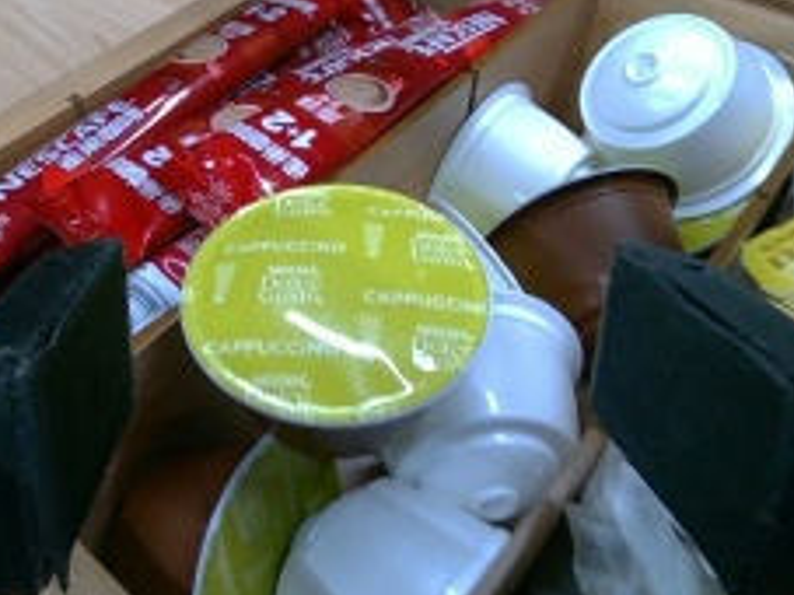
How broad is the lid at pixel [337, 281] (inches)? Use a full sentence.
The real width of the lid at pixel [337, 281] is roughly 2.0in.

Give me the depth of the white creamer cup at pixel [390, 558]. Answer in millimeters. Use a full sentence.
The white creamer cup at pixel [390, 558] sits 125mm from the camera.

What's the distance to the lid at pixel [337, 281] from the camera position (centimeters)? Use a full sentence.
The estimated depth of the lid at pixel [337, 281] from the camera is 13.0cm.

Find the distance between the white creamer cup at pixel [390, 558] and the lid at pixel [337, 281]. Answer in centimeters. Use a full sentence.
In the real scene, the white creamer cup at pixel [390, 558] and the lid at pixel [337, 281] are separated by 4.7cm, point to point.

